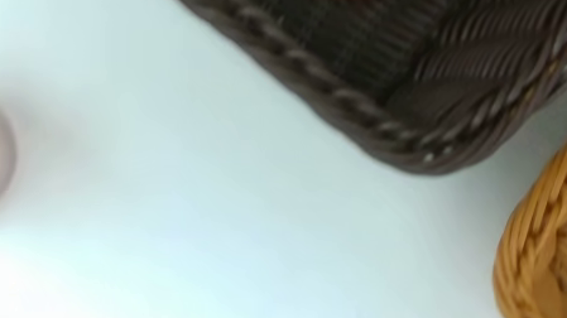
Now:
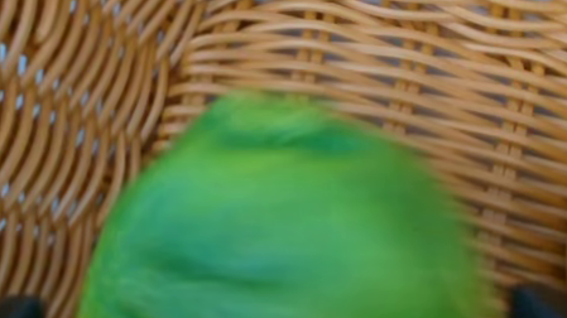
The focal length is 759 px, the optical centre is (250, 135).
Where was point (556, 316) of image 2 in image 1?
on the gripper
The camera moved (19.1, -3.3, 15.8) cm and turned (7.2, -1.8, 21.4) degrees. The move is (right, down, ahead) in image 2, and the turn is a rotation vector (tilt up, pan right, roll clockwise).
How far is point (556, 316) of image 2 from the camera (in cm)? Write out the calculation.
Match in image 1: it moves with the camera, so can't triangulate
Depth ≈ 11.4 cm
